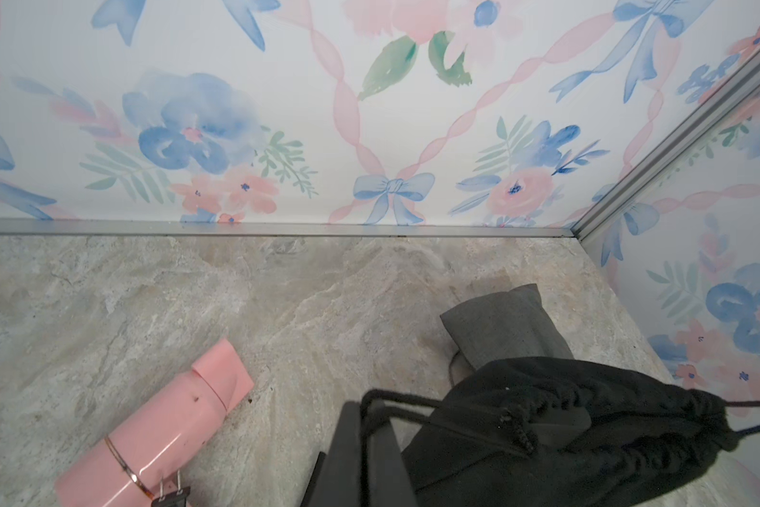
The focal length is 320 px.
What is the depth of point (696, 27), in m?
0.440
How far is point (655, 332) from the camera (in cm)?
63.4
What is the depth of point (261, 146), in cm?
43.8
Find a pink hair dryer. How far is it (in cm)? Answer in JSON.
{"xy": [112, 482], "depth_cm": 25.5}
